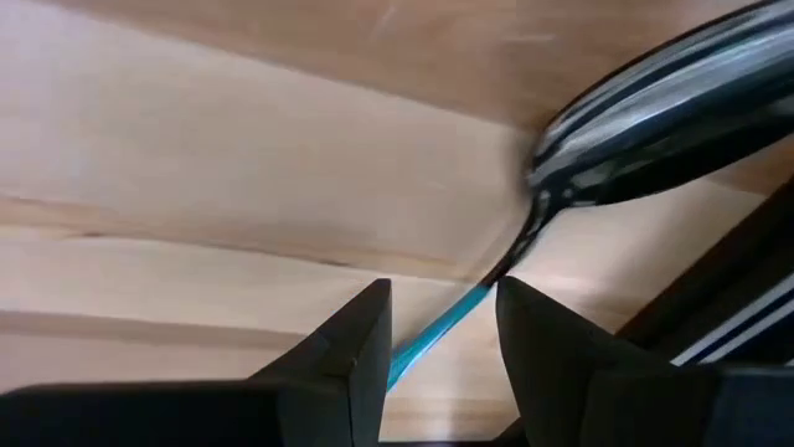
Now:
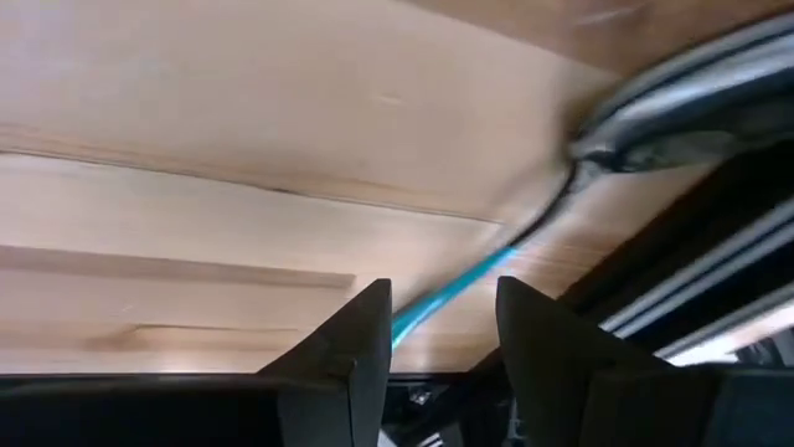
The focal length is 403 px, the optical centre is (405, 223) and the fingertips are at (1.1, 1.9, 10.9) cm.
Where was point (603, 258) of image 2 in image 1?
[627, 323]
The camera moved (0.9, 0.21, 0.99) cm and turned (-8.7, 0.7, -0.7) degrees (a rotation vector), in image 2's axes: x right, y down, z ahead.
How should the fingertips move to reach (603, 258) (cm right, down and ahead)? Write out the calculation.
Match in image 1: (627, 323)
Lens distortion: small, but the shift is too small to rely on once the turn is undone
Estimated depth ≈ 13.9 cm
Right of the camera = (x − centre x) × depth / focal length = (603 − 405) × 13.9 / 403 = 6.8 cm
Down from the camera = (y − centre y) × depth / focal length = (258 − 223) × 13.9 / 403 = 1.2 cm
Offset = (right, down, depth) − fingertips = (6.8, 1.2, 13.9) − (1.1, 1.9, 10.9) = (5.7, -0.7, 3.0) cm
Between the fingers? no
